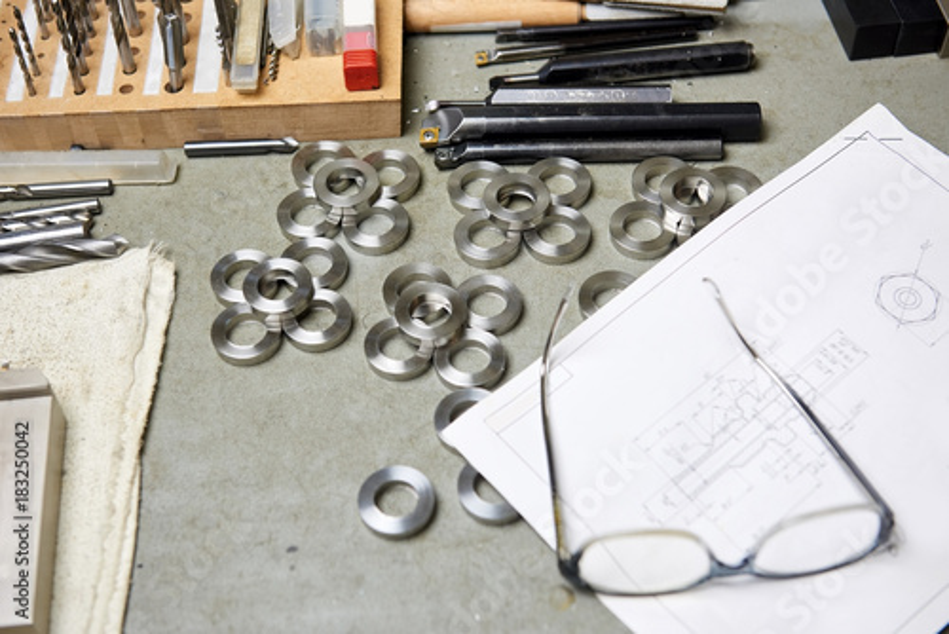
From where the picture was taken, the eyeglass temple arm @ 549,439 is about 0.70 meters away.
From where the picture was taken, the eyeglasses is about 0.68 meters away.
From where the picture was taken, the twist drill bit @ 21,63 is about 0.81 meters away.
From where the picture was taken, the point at 576,181 is about 0.81 meters away.
From where the picture was taken, the metal ring @ 391,521 is about 0.69 meters away.
